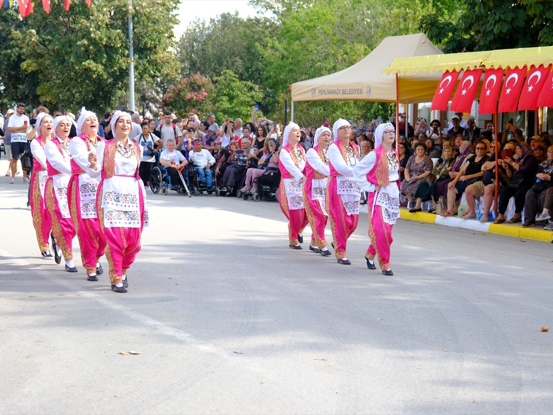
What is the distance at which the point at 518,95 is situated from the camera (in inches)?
533

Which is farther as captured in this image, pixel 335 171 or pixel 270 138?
pixel 270 138

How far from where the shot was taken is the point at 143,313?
755 cm

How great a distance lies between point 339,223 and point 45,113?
166 inches

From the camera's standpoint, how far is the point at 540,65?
43.3 feet

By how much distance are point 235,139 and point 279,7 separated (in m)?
47.6

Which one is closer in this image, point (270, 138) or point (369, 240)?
point (369, 240)

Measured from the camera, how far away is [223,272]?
963 centimetres

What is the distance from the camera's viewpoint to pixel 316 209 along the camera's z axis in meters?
11.0

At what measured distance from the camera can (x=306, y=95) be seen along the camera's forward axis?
19.9 meters

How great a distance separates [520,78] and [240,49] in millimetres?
51048

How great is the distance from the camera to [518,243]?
12.8 m

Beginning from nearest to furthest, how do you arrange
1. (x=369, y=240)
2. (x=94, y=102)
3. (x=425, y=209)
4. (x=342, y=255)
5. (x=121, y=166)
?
(x=121, y=166), (x=342, y=255), (x=369, y=240), (x=425, y=209), (x=94, y=102)

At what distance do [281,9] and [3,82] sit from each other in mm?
27049

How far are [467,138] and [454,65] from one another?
11.5 feet

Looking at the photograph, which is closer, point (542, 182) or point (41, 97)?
point (542, 182)

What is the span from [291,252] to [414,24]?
28219 mm

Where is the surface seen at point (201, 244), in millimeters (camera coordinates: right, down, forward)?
(-1108, 546, 11798)

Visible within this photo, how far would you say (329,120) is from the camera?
4468 centimetres

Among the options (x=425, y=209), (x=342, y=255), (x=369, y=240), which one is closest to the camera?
(x=342, y=255)

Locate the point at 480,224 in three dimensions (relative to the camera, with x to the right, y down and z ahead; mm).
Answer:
(3644, 301, 14278)

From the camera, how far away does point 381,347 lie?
21.1 feet

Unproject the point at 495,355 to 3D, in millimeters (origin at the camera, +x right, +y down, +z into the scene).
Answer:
(1720, 1157, 6276)
